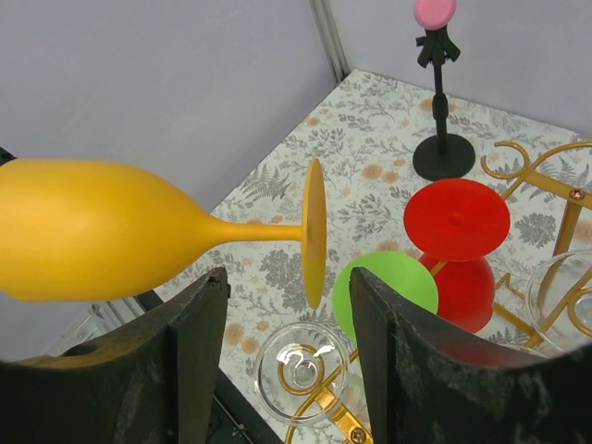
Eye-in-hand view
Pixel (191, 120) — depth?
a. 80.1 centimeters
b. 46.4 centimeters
a.
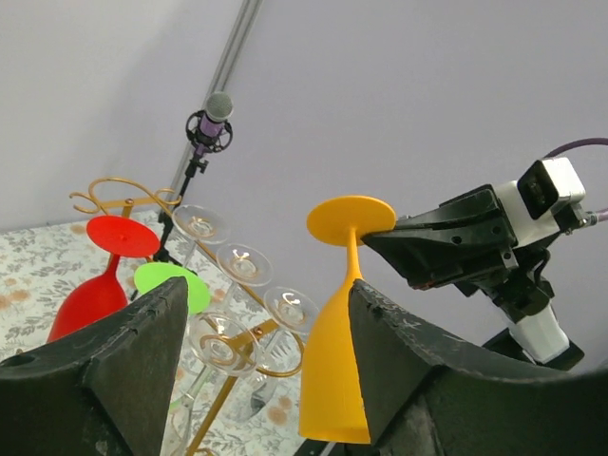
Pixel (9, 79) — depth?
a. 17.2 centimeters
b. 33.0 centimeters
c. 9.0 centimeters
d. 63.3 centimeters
d.
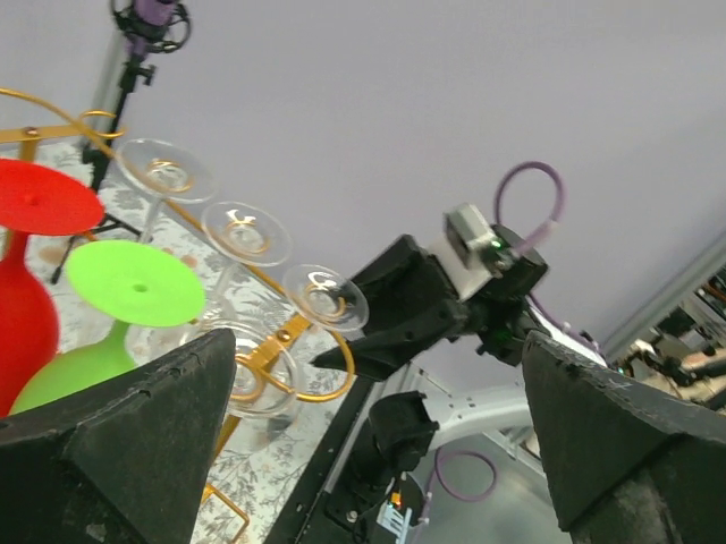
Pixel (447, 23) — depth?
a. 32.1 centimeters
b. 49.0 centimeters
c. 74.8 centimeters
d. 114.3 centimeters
c.
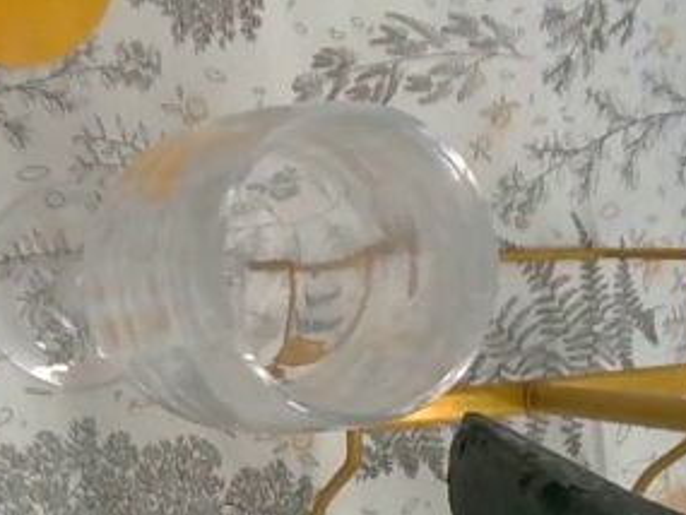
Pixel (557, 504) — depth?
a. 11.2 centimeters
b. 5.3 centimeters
a.
